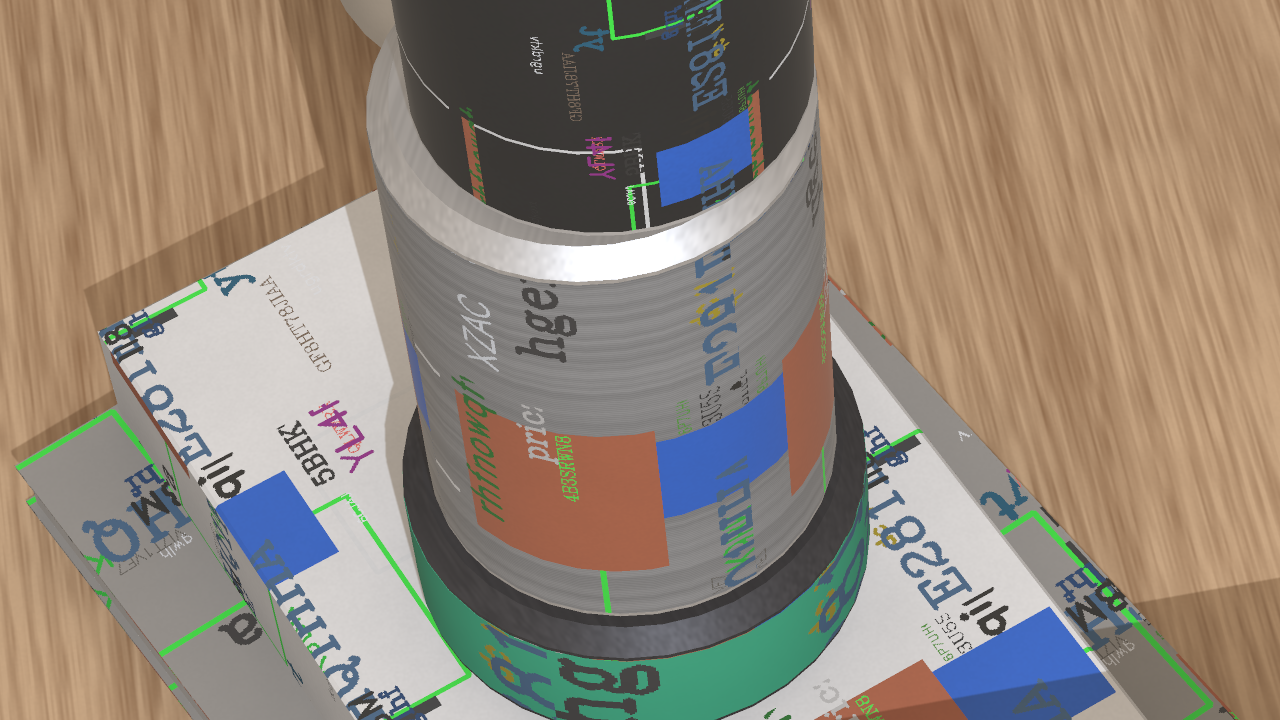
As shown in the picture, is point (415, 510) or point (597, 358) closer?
point (597, 358)

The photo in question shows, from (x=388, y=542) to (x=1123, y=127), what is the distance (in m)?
0.197

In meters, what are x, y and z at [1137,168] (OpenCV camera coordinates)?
(0.104, -0.040, 0.982)

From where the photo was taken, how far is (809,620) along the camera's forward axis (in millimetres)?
851

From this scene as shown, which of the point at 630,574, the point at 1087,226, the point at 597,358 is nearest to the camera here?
the point at 597,358

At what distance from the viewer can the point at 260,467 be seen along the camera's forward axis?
0.902 m

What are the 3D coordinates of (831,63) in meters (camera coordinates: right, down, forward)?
(0.041, -0.063, 1.003)

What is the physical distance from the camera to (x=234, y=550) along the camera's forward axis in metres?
0.901

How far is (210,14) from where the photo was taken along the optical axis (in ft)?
3.353

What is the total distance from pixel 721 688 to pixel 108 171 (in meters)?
0.220

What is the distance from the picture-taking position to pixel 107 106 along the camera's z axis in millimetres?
1009

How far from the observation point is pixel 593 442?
2.578 ft

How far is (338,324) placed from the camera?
0.919 m

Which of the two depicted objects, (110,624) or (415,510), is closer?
(415,510)

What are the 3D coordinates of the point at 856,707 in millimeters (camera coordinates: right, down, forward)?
(40, 64, 863)

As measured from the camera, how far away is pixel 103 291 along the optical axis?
982 mm

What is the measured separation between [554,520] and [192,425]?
123 mm

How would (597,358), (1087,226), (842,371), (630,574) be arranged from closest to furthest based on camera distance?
(597,358) < (630,574) < (842,371) < (1087,226)

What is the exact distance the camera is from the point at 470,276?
29.77 inches

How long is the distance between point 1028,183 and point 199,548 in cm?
19.1

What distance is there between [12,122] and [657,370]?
11.02 inches

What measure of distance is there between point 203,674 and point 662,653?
0.116 meters

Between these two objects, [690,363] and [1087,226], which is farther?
[1087,226]
